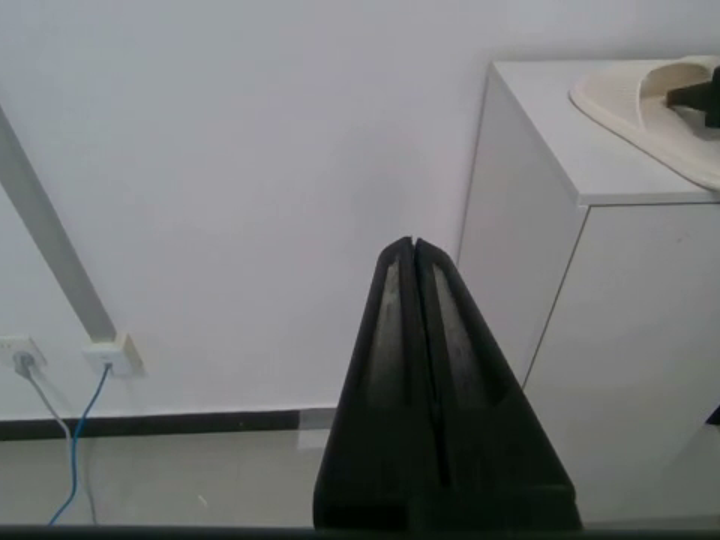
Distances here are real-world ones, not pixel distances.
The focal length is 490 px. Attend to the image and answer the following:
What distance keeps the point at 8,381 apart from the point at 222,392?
12.67 inches

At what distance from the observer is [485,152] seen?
1.701ft

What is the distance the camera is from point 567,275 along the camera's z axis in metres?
0.349

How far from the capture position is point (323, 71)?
19.68 inches

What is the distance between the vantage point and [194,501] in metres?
0.805

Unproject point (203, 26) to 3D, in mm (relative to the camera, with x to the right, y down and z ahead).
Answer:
(-149, -231, 467)

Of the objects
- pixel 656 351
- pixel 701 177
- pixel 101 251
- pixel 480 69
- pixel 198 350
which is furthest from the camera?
pixel 198 350

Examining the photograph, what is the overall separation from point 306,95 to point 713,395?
0.515 m

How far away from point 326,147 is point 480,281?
229 millimetres

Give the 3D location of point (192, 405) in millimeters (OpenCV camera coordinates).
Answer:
(-285, 230, 834)

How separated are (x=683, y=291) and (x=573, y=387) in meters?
0.132

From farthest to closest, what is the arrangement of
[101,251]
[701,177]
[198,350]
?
[198,350], [101,251], [701,177]

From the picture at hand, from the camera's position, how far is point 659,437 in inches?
21.07

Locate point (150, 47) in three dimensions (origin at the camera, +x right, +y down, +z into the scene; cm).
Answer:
(-20.2, -21.4, 47.6)

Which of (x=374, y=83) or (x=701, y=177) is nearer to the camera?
(x=701, y=177)

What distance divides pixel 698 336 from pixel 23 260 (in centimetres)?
74.4

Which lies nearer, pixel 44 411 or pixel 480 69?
pixel 480 69

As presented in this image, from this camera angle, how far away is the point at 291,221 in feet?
1.991

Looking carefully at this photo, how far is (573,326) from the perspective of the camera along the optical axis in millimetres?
388

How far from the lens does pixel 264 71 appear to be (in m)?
0.496

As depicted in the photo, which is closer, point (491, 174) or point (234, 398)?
point (491, 174)

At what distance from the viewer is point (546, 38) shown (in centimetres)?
49.8

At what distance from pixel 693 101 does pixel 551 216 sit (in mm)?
133
